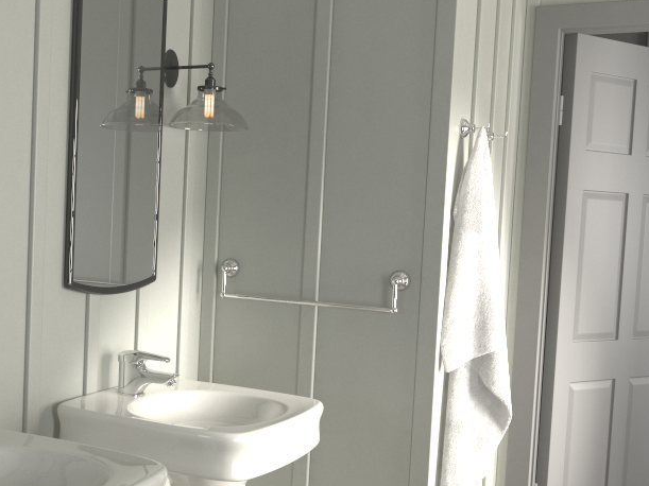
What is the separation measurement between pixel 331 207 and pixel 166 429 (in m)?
0.97

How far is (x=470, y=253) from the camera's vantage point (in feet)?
9.08

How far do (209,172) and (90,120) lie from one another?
0.66 meters

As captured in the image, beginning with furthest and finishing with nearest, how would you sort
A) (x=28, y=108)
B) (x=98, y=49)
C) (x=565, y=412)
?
(x=565, y=412) → (x=98, y=49) → (x=28, y=108)

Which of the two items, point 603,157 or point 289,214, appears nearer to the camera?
point 289,214

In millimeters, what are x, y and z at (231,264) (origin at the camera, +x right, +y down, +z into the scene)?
(-292, 68, 2932)

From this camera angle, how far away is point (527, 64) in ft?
11.9

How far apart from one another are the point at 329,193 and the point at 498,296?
22.5 inches

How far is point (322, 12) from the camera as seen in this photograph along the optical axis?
2.82 metres

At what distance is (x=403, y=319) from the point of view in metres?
2.75

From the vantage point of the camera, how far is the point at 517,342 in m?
3.64

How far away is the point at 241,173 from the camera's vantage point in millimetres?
2938

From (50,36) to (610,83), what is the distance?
2318mm

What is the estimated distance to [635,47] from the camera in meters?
3.83

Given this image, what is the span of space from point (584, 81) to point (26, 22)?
2.24 metres

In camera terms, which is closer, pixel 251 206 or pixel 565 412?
pixel 251 206

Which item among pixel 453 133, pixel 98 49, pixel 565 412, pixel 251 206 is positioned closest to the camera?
pixel 98 49

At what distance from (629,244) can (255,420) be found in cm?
197

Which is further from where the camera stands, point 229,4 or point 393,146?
point 229,4

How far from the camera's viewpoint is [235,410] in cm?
258

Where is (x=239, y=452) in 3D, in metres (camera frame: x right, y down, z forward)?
(-0.19, 0.47, 2.09)

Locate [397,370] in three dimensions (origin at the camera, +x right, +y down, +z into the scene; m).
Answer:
(0.21, 0.37, 2.76)

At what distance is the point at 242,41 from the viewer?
2933mm
